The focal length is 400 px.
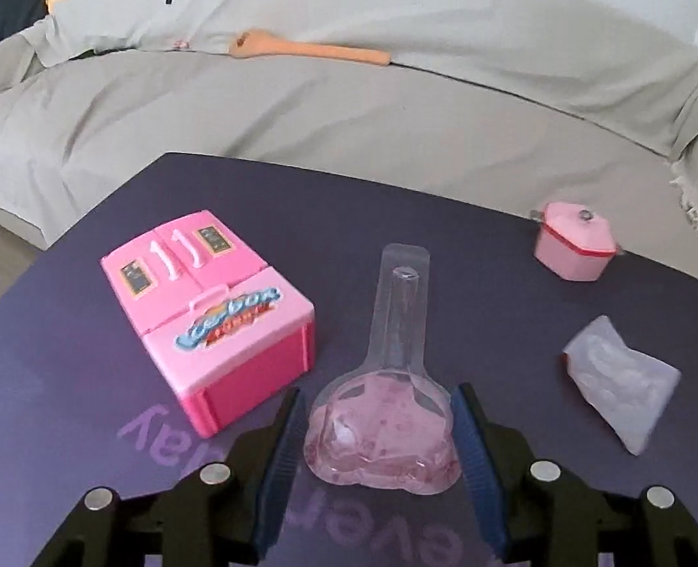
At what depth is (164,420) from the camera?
0.176 metres

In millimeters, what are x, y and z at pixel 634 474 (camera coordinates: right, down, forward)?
(153, 102, 158)

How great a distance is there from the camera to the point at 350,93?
0.607m

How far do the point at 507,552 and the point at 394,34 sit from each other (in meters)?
0.939

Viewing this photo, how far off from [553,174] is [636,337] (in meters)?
0.297

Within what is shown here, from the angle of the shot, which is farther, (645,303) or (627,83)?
(627,83)

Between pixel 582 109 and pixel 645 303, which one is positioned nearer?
pixel 645 303

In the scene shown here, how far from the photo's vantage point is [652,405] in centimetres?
18.0

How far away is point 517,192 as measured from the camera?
428 mm

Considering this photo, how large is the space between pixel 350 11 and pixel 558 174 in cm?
64.1

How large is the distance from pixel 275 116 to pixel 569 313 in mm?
467

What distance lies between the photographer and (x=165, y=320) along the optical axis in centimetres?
16.6

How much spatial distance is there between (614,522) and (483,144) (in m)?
0.524

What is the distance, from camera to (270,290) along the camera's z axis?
0.603ft

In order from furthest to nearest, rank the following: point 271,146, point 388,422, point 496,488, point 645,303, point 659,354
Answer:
point 271,146, point 645,303, point 659,354, point 388,422, point 496,488

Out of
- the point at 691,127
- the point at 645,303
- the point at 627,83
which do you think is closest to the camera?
the point at 645,303

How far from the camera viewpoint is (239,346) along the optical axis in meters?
0.159

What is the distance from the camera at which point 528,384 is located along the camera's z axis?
8.02 inches

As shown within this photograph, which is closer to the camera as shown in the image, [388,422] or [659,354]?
[388,422]

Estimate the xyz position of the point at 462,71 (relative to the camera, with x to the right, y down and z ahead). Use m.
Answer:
(0.237, -0.463, 0.762)

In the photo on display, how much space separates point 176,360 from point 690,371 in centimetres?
32.7

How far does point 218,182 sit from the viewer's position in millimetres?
350

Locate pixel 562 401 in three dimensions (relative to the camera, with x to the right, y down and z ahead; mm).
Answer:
(119, 65, 196)
